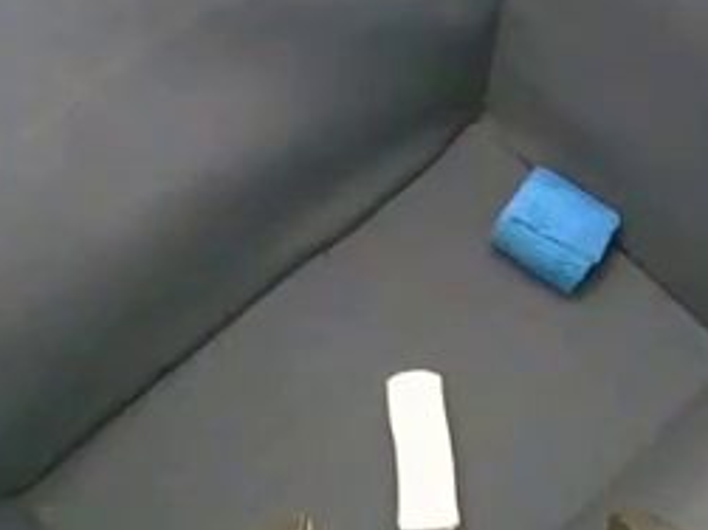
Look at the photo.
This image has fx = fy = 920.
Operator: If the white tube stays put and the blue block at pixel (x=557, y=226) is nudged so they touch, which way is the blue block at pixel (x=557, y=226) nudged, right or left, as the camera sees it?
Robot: left
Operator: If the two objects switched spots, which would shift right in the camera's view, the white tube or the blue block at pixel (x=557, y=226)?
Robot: the white tube
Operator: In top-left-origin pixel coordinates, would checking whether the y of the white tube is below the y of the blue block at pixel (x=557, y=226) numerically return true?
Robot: no
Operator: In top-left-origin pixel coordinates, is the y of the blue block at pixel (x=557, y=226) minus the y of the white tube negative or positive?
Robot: negative
